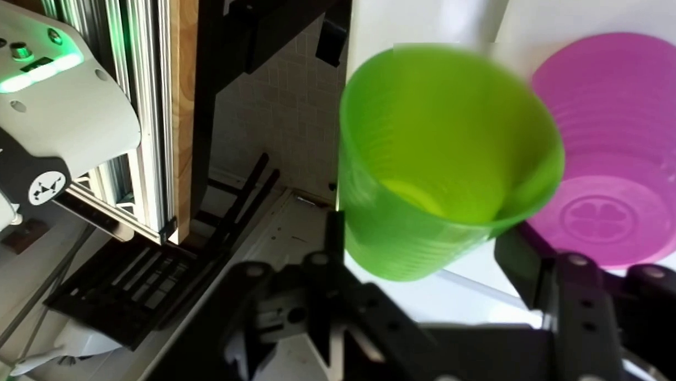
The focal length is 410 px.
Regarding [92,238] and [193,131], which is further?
[92,238]

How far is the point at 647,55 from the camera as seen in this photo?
16.8 centimetres

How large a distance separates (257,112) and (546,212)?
1576mm

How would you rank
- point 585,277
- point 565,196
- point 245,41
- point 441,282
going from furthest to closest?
point 245,41 > point 441,282 > point 565,196 > point 585,277

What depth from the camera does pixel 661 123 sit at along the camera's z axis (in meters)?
0.150

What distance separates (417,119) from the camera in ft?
0.561

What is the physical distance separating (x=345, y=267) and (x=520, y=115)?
0.293 ft

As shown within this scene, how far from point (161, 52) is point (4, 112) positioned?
0.143 m

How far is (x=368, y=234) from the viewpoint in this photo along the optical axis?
149 millimetres

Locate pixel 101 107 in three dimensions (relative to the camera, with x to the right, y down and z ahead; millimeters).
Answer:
(-241, -85, 419)

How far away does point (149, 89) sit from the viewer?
1.387 feet

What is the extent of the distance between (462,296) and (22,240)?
6.044ft

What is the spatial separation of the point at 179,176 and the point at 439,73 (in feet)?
1.619

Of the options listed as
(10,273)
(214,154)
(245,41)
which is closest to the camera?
(245,41)

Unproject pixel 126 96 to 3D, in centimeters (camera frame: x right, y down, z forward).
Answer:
(-22.6, -10.1, 43.9)

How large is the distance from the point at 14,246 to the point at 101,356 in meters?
0.629

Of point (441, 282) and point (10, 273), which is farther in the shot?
point (10, 273)

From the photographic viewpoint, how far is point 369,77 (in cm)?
14.8

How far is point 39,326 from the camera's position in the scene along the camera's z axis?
1.352 meters

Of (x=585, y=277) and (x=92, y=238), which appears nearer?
(x=585, y=277)

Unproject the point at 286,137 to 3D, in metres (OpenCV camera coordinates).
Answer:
(-0.214, -0.218, 1.686)

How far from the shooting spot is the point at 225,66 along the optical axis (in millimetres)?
584

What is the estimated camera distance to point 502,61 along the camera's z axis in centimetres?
21.6
